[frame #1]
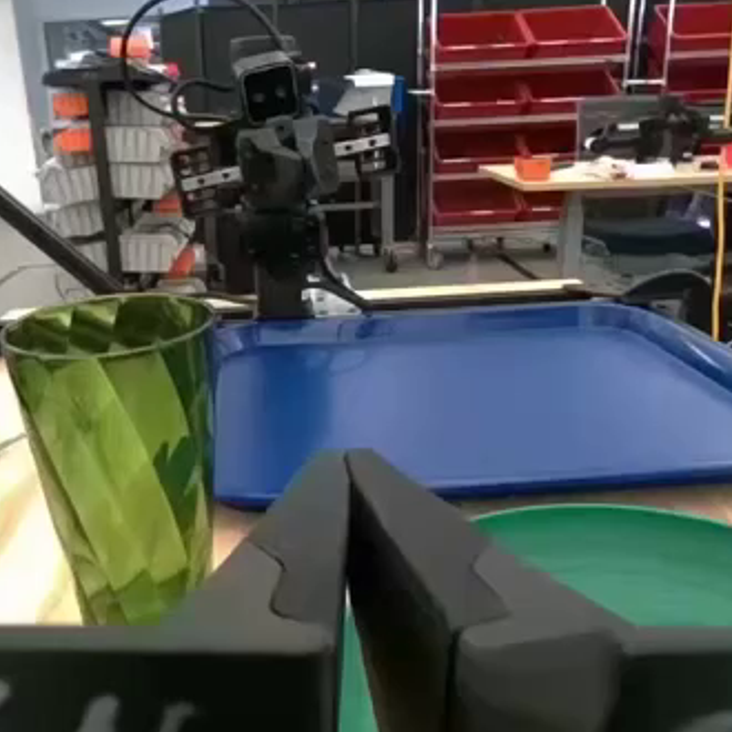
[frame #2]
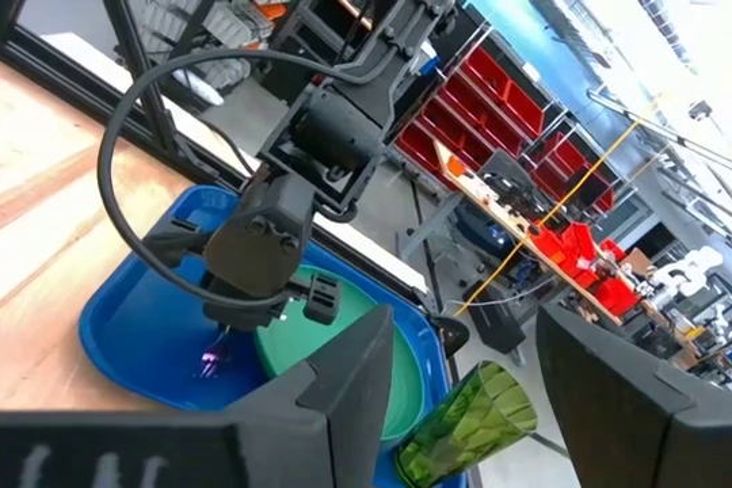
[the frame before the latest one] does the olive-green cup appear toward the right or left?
left
